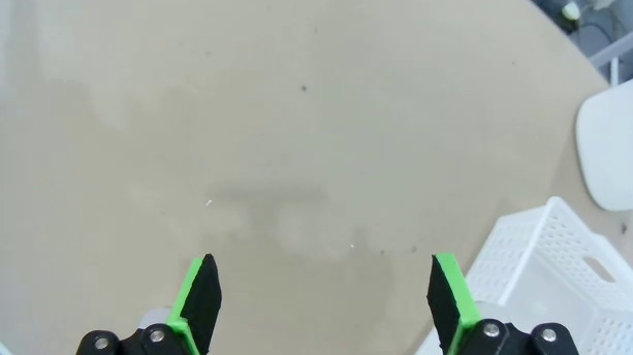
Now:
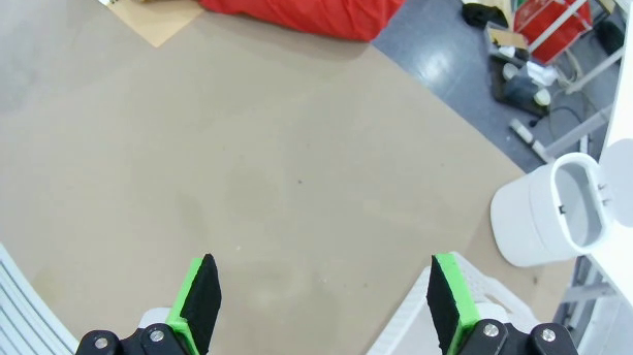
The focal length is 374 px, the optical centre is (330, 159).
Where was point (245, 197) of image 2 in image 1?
[215, 117]
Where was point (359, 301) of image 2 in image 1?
[405, 275]
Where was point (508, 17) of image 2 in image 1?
out of view
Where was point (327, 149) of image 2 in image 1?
[346, 35]
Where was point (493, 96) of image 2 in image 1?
hidden
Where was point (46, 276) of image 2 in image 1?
out of view
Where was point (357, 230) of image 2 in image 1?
[399, 162]
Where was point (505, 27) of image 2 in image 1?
out of view
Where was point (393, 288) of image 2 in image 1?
[455, 250]
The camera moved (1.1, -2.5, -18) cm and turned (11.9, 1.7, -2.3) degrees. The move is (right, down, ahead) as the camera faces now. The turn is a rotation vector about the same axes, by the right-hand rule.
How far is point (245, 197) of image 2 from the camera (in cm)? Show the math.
Same point in image 1: (215, 117)
Lens distortion: small
With the camera's turn undone = (215, 117) rotated by (-11.9, -1.7, 2.3) degrees = (203, 190)
Parallax in x = 203 - 245 = -42 px
Pixels from centre = 203 - 330 = -127 px
Depth = (focal length * move right - pixels from centre * move ahead) / parallax = (374 * 1.1 - (-127) * (-18)) / (-42) = (411.4 - 2286) / (-42) = -1874.6 / (-42) = 44.6 cm
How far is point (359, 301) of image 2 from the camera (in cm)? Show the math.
Same point in image 1: (405, 275)
Lens distortion: too large to triangulate
Depth by eye: about 43.8 cm
